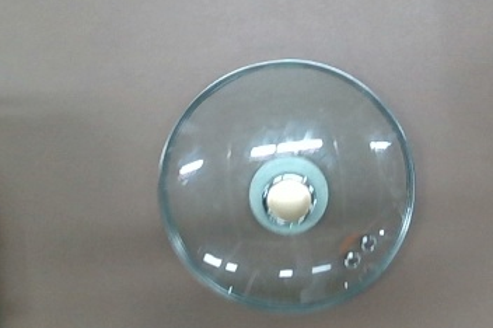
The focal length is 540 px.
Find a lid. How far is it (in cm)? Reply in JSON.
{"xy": [286, 192], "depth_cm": 45.8}
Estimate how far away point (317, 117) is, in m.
0.508
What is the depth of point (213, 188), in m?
0.512
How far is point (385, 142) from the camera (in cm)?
51.0
